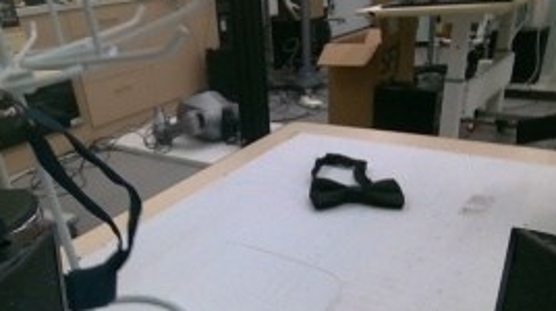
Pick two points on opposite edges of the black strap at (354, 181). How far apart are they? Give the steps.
Physical size ≈ 9.0 cm
Edge pixels: (312, 181), (395, 181)
Size in pixels = 395 − 312 = 83 px
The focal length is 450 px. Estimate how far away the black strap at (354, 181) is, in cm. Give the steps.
Distance = focal length × physical size / size in pixels = 450 × 9.0 / 83 = 48.8 cm
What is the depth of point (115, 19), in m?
2.744
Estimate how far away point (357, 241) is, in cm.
42.9
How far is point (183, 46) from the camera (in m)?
3.195
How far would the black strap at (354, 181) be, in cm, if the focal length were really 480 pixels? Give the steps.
Distance = focal length × physical size / size in pixels = 480 × 9.0 / 83 = 52.0 cm
